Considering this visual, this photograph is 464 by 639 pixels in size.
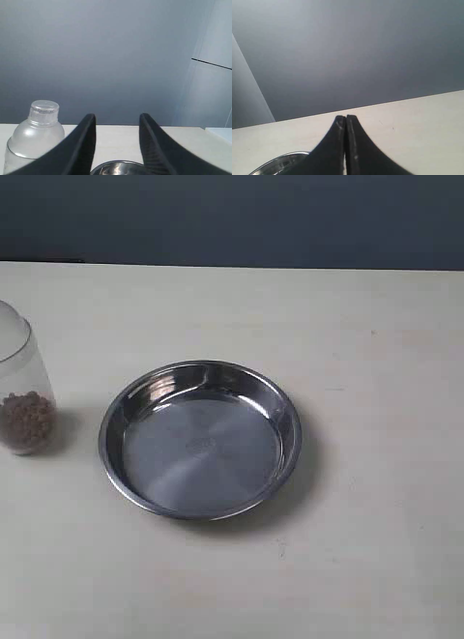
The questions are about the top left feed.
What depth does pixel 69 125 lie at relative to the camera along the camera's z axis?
70.8 centimetres

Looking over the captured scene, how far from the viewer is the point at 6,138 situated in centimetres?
54.7
